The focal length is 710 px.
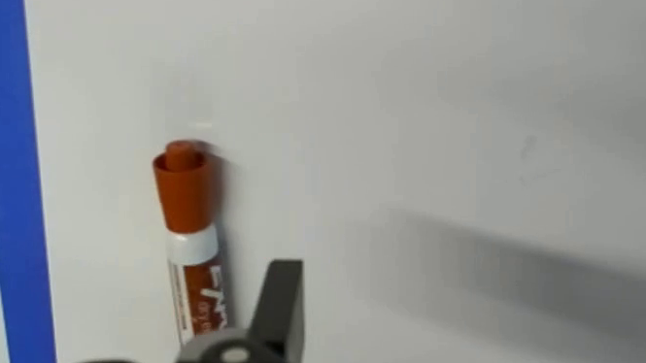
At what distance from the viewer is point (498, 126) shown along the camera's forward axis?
0.658 ft

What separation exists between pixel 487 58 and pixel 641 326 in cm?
9.8

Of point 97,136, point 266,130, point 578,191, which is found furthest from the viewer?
point 97,136

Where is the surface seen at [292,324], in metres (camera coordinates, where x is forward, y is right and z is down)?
(0.132, -0.006, 0.027)

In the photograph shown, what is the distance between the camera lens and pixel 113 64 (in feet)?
0.753

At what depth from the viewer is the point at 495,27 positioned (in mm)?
188

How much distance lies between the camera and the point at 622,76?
18.4cm

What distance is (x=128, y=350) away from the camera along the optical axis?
0.290m

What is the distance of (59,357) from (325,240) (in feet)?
0.469

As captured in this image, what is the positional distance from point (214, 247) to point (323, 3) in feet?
0.308

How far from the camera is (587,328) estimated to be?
22.2 centimetres

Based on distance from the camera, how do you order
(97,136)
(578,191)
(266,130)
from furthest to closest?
(97,136) > (266,130) > (578,191)

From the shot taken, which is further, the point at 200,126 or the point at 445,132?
the point at 200,126

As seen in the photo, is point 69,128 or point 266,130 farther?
point 69,128

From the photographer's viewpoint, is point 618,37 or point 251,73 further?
point 251,73

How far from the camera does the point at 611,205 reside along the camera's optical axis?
201mm

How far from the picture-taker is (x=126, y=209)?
0.255 metres

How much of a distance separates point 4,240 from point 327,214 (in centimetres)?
13.5

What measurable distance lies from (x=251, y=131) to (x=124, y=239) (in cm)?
7.2

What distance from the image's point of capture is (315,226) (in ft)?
0.770

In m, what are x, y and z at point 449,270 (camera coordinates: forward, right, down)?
(0.227, 0.041, 0.029)

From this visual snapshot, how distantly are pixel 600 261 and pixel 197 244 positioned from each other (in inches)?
5.09

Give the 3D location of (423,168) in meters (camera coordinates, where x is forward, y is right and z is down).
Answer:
(0.213, 0.030, -0.004)
